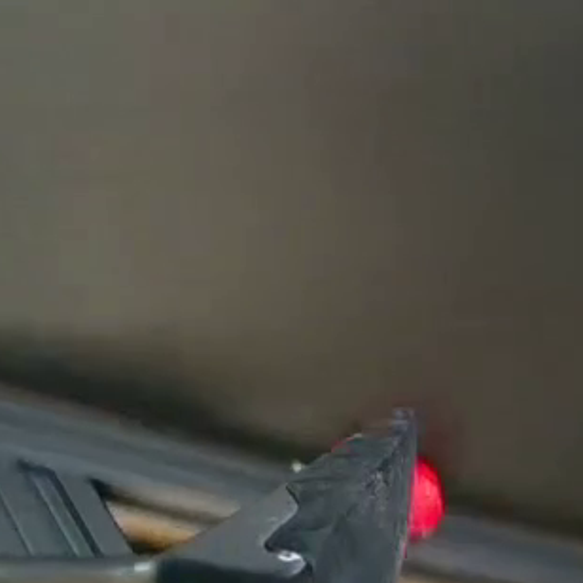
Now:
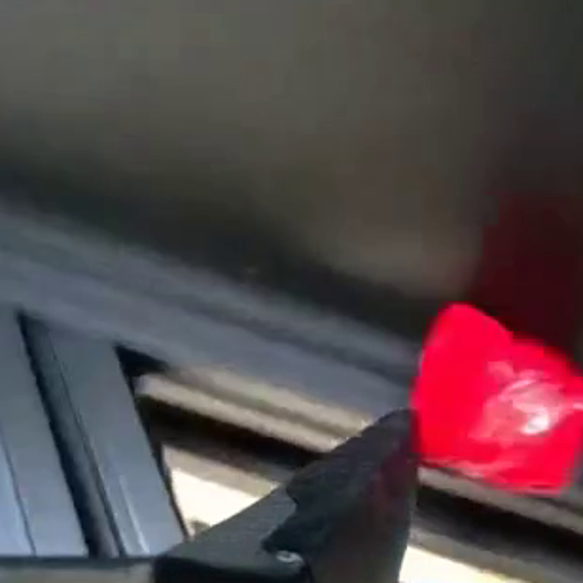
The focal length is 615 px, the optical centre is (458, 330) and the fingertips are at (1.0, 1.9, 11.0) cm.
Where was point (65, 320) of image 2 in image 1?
[50, 464]
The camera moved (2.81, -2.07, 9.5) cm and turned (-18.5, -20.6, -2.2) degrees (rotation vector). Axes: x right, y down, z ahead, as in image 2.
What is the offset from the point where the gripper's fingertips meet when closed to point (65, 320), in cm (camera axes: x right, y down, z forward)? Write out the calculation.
Match in image 1: (50, 464)
Lens distortion: small
With the camera's turn undone = (50, 464) rotated by (18.5, 20.6, 2.2) degrees = (320, 247)
Parallax in x = 320 − 65 = 255 px
Pixels from centre = 320 − 458 = -138 px
Depth = (focal length × move right − pixels from centre × move ahead) / parallax = (615 × 2.81 − (-138) × 9.5) / 255 = (1728.15 − (-1311)) / 255 = 3039.15 / 255 = 11.9 cm
Right of the camera = (x − centre x) × depth / focal length = (65 − 458) × 11.9 / 615 = -7.6 cm
Down from the camera = (y − centre y) × depth / focal length = (320 − 330) × 11.9 / 615 = -0.2 cm
Offset = (right, down, depth) − fingertips = (-7.6, -0.2, 11.9) − (1.0, 1.9, 11.0) = (-8.6, -2.1, 0.9) cm
Between the fingers? no
